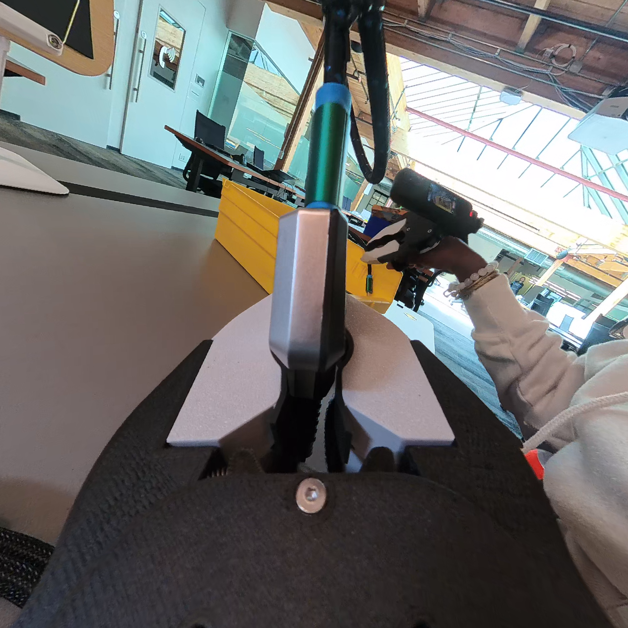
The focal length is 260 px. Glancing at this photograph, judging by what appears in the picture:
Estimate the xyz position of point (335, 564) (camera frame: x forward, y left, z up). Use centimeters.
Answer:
(4.1, -0.3, -3.9)

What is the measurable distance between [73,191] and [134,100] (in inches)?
201.79

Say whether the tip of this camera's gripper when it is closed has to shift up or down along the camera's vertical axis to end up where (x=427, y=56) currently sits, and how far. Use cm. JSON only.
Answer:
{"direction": "up", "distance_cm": 337.7}

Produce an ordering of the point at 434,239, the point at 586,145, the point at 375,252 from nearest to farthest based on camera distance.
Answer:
the point at 434,239
the point at 375,252
the point at 586,145

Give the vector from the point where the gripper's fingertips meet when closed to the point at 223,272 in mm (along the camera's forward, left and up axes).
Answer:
(231, 129, 49)

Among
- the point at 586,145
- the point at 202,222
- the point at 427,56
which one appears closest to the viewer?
the point at 202,222

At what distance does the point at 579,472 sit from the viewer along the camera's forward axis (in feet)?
0.643

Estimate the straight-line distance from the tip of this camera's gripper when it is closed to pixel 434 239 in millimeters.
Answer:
294

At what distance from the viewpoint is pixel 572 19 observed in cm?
236.7

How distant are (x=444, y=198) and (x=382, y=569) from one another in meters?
0.381

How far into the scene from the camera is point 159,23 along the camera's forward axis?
3.663 metres

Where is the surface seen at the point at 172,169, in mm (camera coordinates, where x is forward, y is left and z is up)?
(4970, 2662, 2730)

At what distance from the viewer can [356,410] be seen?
6.9 centimetres

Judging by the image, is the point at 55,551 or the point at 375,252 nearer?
the point at 55,551

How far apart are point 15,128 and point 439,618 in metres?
4.752

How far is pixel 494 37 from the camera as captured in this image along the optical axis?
313.5 centimetres

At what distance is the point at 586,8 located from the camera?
2.573 metres

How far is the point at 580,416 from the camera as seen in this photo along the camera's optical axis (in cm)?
22.5

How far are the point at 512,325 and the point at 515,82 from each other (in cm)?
451.4

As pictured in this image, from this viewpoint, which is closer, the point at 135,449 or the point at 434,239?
the point at 135,449

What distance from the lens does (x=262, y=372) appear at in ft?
0.265

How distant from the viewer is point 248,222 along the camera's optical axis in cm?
40.5

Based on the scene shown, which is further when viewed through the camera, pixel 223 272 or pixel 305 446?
pixel 223 272

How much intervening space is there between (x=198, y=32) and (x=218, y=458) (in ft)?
20.471

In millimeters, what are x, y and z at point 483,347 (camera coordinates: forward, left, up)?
(396, -255, -50)

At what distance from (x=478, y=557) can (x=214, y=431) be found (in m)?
0.056

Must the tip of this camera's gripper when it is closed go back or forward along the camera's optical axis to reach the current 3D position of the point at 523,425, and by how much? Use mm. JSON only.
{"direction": "forward", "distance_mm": 226}
